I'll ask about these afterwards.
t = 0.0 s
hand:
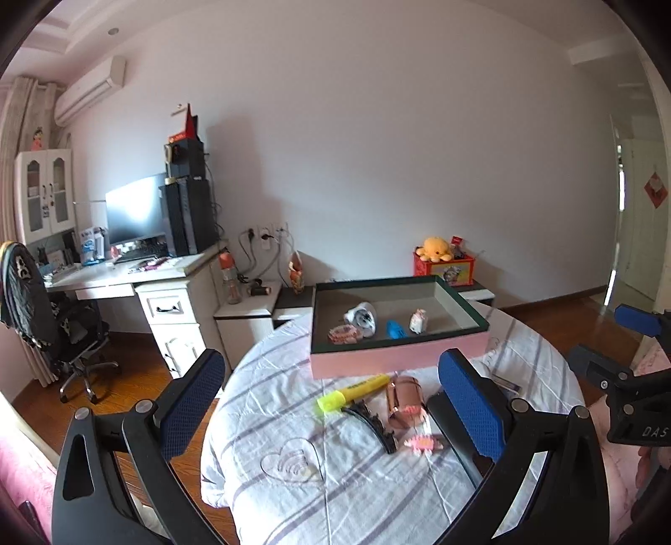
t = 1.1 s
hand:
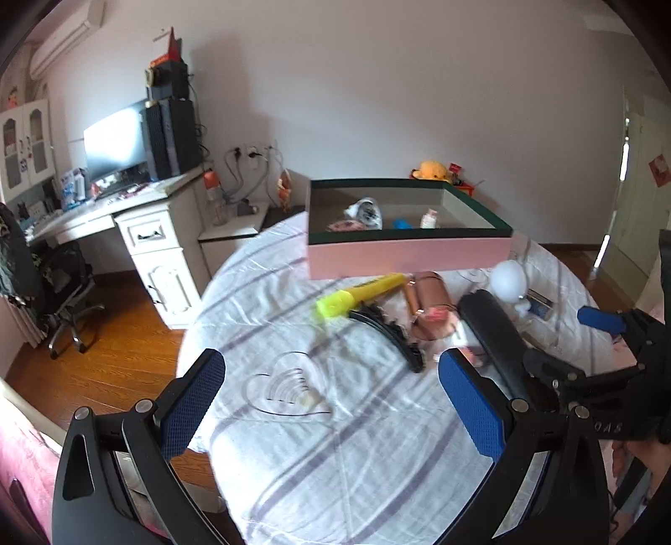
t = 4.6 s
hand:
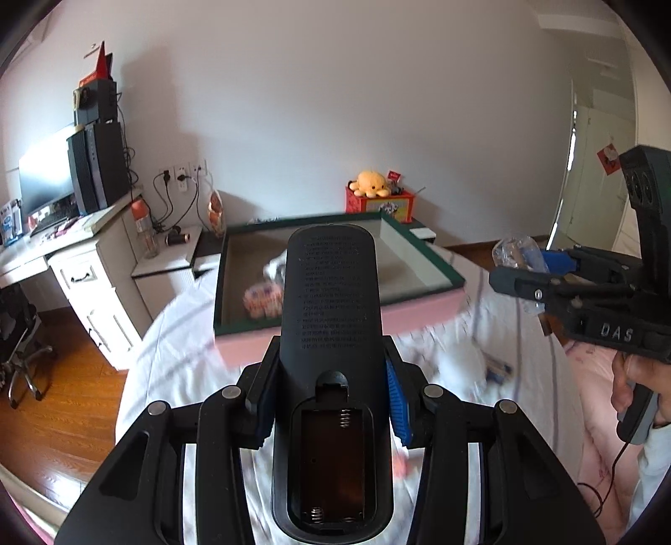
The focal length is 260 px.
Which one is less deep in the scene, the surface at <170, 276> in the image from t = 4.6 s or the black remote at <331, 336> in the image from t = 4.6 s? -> The black remote at <331, 336> in the image from t = 4.6 s, it seems.
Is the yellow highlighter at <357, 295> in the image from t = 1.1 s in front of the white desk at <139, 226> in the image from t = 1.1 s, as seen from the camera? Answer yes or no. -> yes
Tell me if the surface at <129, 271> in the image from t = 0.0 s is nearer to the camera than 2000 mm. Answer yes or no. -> yes
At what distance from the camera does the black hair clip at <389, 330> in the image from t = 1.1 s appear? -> Its depth is about 224 mm.
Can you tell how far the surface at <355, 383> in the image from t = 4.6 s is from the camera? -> About 86 mm.
